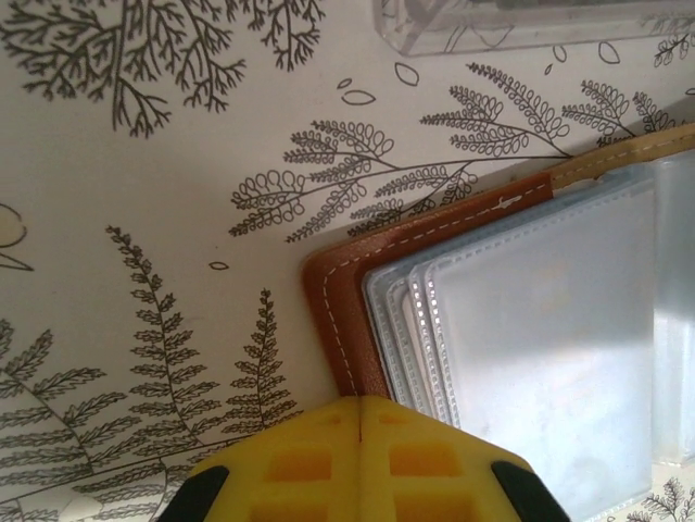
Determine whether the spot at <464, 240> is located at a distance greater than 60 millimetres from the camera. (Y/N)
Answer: Y
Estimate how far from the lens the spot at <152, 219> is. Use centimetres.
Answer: 7.1 centimetres
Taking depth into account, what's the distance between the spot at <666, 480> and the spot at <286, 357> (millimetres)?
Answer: 158 millimetres
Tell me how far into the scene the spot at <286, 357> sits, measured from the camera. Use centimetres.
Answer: 8.8 centimetres
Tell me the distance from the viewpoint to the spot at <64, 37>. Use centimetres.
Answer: 6.0 centimetres
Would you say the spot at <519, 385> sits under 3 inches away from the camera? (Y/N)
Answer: N
